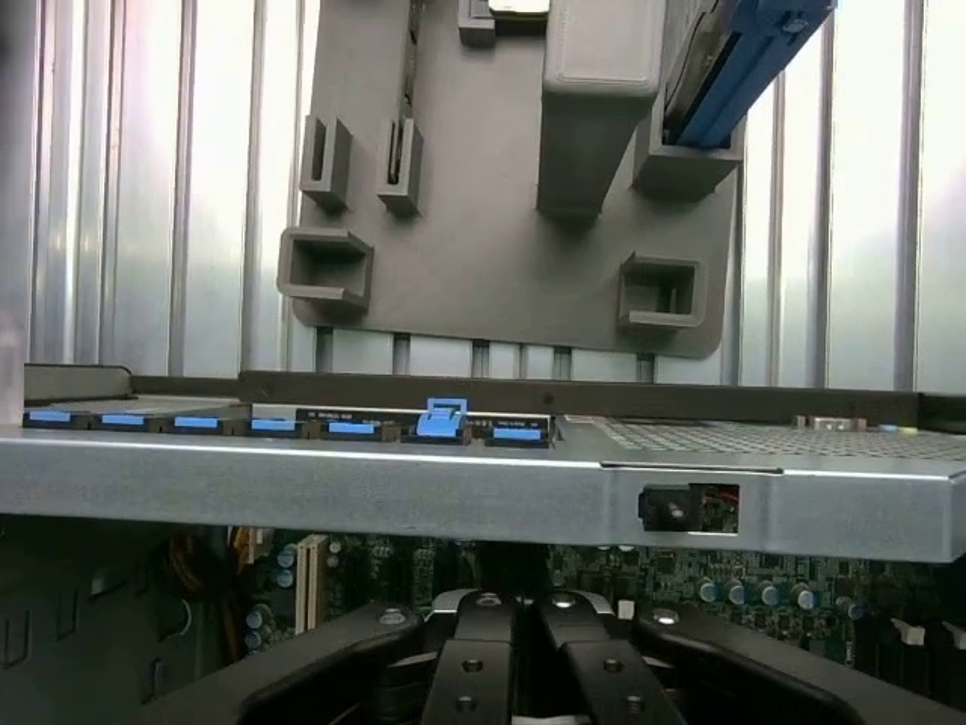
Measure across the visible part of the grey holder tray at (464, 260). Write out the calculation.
Physical span ≈ 15.2 cm
Opposite edges: (497, 339), (523, 36)
Apparent span = √((523 - 497)² + (339 - 36)²) = 304 px
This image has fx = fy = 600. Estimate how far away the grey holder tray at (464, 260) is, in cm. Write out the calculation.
Depth = focal length × physical span / apparent span = 600 × 15.2 / 304 = 30.0 cm
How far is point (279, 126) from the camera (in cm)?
30.6
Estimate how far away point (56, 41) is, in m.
0.314
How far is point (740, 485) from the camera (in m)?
0.120
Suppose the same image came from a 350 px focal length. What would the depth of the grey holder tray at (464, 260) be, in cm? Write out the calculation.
Depth = focal length × physical span / apparent span = 350 × 15.2 / 304 = 17.5 cm
